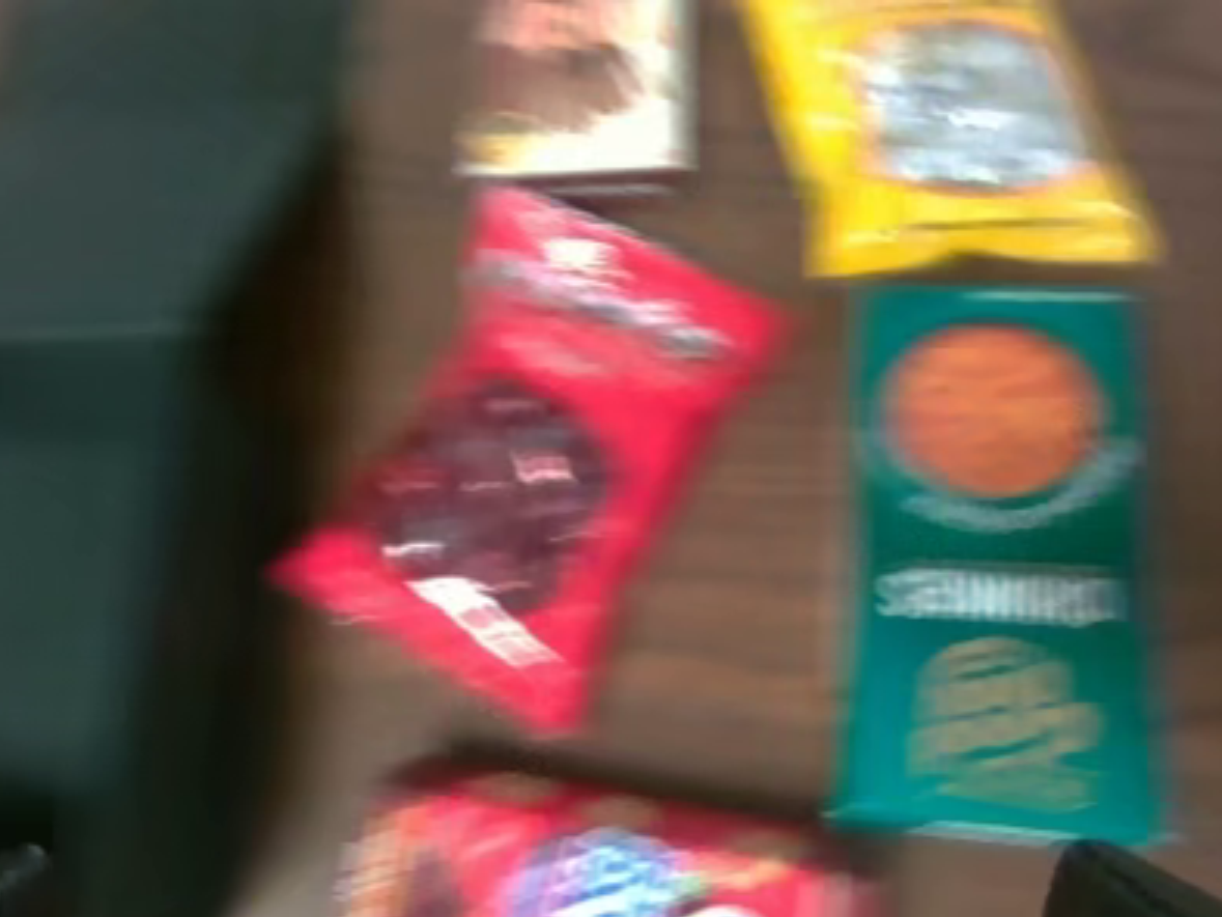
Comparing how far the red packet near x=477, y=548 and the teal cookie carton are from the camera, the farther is the red packet.
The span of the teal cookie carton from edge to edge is 2.9 inches.
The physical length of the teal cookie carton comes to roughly 6.2 inches.
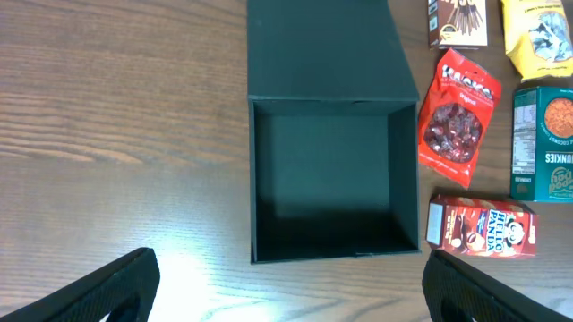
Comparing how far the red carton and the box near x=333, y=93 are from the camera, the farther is the red carton.
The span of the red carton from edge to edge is 2.9 inches.
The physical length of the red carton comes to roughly 5.7 inches.
